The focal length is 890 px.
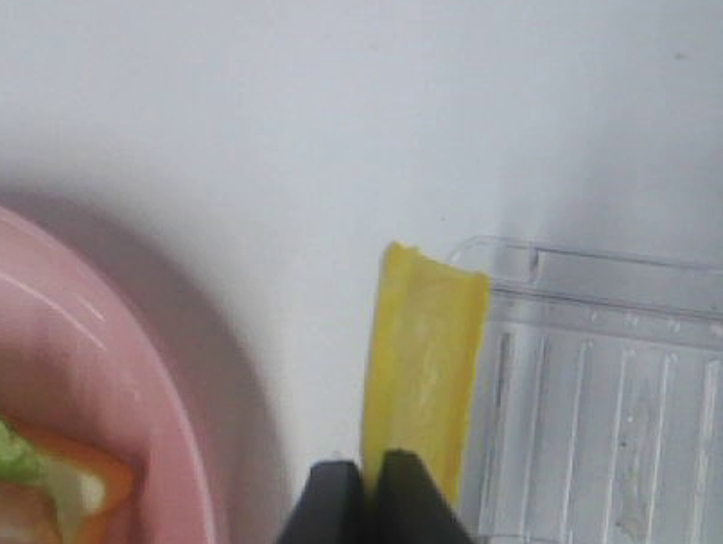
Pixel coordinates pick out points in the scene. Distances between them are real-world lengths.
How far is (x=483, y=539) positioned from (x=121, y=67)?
16.8 cm

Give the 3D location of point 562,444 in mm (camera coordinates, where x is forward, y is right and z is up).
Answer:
(240, 54, -46)

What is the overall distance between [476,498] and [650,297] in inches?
2.79

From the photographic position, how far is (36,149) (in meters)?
0.265

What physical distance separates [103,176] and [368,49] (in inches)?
3.35

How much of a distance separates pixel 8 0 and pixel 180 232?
0.086 m

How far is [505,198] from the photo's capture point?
246 mm

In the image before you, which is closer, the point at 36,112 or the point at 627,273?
the point at 627,273

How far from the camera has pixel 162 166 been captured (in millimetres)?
259

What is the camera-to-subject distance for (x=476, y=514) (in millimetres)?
242

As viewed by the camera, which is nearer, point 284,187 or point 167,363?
point 167,363

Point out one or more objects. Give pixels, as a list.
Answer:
- cheese (426, 342)

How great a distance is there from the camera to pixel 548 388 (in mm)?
242

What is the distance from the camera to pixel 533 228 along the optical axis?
0.802 ft

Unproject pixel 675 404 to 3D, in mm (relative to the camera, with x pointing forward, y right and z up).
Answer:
(237, 82, -35)

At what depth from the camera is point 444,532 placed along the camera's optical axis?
95 mm

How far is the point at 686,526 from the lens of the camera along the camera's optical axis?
0.235m
